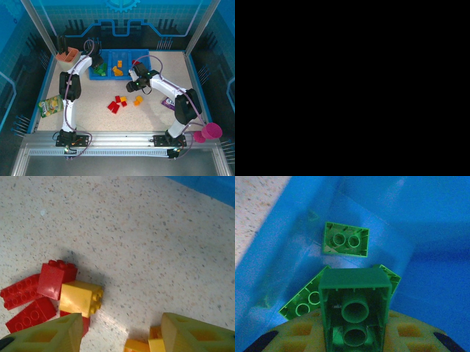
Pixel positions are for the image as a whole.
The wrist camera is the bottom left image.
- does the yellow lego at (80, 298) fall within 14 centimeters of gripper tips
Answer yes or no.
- yes
